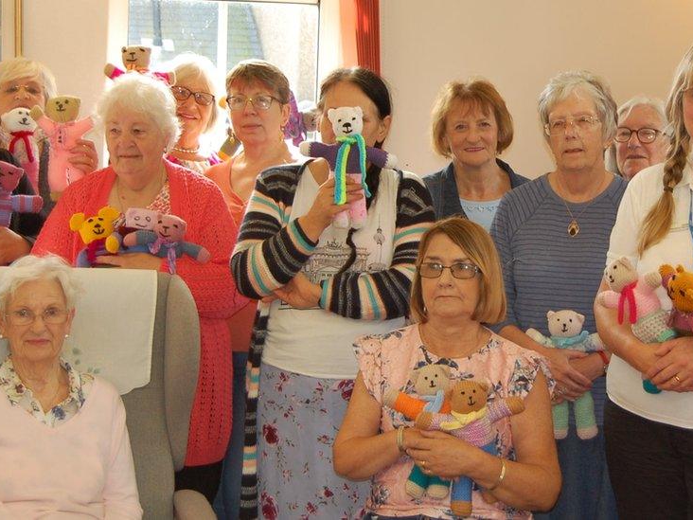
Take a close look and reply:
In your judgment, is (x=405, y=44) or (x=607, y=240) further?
(x=405, y=44)

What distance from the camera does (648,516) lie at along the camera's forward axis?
2168 mm

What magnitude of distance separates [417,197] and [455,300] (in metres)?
0.44

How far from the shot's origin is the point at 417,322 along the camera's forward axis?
236 cm

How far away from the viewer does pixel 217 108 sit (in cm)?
382

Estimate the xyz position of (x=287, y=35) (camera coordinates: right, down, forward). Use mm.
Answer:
(-380, -1442, 5980)

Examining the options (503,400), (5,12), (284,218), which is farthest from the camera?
(5,12)

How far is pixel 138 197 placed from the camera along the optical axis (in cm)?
292

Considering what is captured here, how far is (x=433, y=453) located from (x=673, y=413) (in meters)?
0.56

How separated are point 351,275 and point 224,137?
271 cm

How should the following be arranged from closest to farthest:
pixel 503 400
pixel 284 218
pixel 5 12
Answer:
pixel 503 400 < pixel 284 218 < pixel 5 12

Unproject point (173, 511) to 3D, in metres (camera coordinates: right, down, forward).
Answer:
(-0.43, 0.62, 2.31)

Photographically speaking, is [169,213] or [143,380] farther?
[169,213]

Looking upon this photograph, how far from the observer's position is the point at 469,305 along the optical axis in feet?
7.35

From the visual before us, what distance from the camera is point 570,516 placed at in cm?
266

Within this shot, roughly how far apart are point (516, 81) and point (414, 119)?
0.72 meters

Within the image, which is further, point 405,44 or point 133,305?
point 405,44

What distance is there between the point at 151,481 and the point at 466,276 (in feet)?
3.05

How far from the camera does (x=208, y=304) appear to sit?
8.97 feet

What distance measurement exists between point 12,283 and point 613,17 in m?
4.80

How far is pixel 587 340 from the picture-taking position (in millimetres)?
2601

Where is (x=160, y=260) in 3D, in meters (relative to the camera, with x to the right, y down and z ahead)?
(-0.55, 0.00, 2.78)

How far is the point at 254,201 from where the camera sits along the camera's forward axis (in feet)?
8.43
